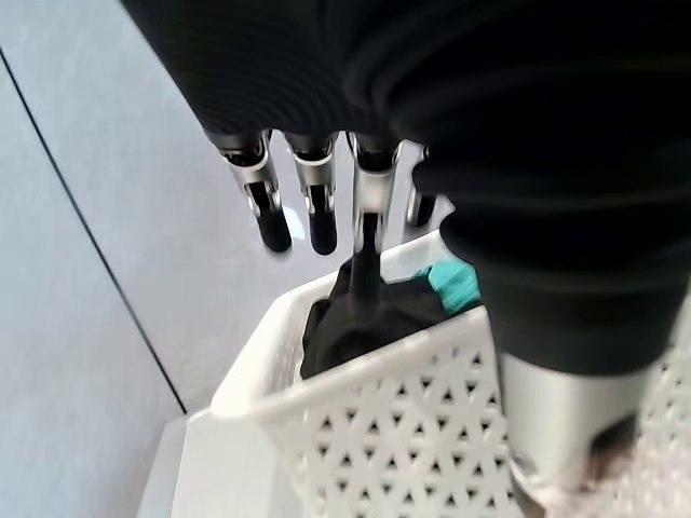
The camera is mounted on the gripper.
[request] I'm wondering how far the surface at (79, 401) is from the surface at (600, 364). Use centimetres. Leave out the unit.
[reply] 61.5
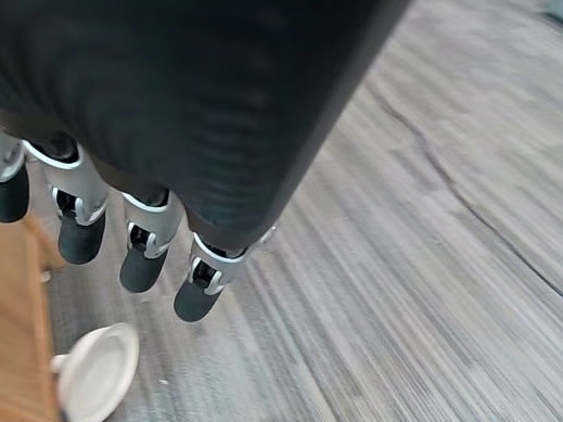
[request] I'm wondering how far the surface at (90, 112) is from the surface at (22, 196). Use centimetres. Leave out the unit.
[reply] 8.7
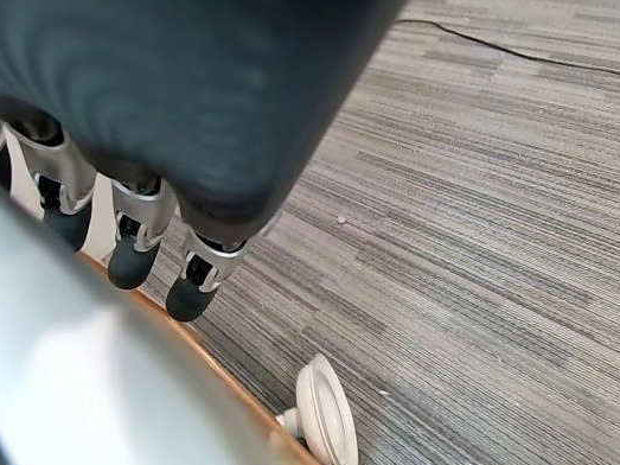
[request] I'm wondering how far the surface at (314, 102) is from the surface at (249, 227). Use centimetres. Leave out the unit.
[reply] 3.8
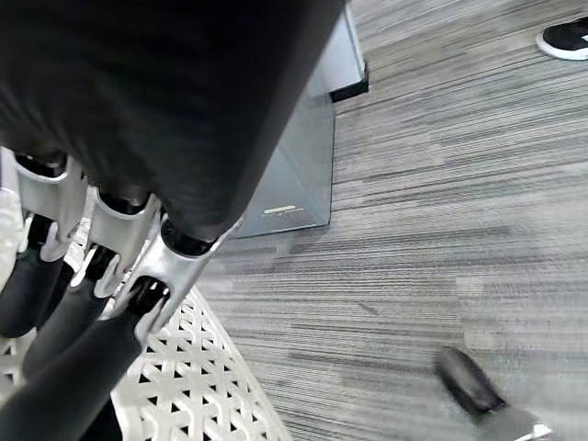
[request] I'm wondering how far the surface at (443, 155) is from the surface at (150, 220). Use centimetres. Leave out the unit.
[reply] 89.4
